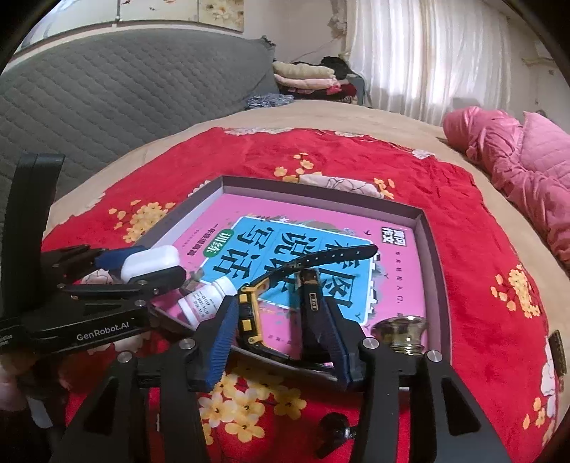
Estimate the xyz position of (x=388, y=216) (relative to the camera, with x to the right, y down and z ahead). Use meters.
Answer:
(0.143, -0.037, 0.267)

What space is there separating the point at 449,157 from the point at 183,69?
1163mm

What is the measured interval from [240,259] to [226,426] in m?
0.16

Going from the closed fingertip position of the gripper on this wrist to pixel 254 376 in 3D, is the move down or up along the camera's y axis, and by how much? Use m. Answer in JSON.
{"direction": "down", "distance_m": 0.062}

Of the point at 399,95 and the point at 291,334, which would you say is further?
the point at 399,95

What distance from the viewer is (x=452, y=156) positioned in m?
0.59

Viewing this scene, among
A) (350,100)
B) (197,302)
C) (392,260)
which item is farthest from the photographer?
(350,100)

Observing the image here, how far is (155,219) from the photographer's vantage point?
0.978ft

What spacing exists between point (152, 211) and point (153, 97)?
688 millimetres

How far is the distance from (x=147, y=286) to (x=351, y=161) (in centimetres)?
42.8

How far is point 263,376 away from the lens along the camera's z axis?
142mm

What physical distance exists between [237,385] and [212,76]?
1270 millimetres

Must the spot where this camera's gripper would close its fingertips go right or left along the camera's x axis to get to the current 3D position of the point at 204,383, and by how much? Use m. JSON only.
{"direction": "left", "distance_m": 0.027}

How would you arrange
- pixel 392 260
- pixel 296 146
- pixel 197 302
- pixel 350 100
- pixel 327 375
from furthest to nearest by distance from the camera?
pixel 350 100, pixel 296 146, pixel 392 260, pixel 197 302, pixel 327 375

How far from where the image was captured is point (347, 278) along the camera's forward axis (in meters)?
0.20

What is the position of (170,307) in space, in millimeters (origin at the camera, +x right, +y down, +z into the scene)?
(-103, 59, 181)

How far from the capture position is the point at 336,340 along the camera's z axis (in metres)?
0.08

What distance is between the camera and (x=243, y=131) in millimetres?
613

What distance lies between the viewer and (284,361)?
0.394 feet

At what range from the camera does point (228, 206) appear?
0.31m

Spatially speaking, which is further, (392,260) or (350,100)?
(350,100)

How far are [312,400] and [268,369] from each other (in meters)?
0.04

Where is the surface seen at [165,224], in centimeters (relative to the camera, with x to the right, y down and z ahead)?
(-14.2, -2.5, 24.4)

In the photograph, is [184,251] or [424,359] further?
[184,251]

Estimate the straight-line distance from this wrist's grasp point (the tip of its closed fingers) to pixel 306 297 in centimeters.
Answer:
3.7

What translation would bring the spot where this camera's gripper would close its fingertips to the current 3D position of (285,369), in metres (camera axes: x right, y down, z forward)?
(0.002, 0.038, -0.013)

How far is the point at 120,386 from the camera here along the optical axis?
0.155ft
